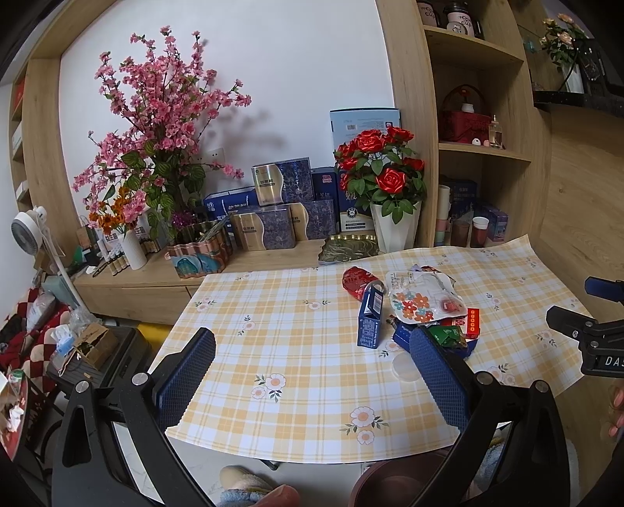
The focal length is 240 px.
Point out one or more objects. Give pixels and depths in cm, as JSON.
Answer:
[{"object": "low wooden sideboard", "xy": [133, 281], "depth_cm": 90.2}, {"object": "blue carton", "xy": [371, 318], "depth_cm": 41.1}]

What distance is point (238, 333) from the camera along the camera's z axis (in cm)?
52.8

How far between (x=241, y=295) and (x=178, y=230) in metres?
0.53

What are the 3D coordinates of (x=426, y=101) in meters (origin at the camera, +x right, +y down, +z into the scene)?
(0.329, -0.445, 0.511)

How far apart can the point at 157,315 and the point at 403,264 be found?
3.511ft

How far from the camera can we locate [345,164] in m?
0.64

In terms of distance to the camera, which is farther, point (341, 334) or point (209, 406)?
point (341, 334)

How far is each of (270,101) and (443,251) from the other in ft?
2.90

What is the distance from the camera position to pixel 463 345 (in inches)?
12.80

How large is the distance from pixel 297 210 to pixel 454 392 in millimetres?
878

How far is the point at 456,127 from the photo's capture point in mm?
682

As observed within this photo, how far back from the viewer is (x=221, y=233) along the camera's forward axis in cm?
87.3

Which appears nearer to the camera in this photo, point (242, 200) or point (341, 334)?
point (341, 334)

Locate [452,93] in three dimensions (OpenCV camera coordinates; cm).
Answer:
(56.1, -65.9, 65.4)

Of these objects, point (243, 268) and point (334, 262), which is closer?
point (334, 262)

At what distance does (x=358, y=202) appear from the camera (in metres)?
0.74

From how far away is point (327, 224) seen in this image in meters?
0.93

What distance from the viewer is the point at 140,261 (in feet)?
3.27
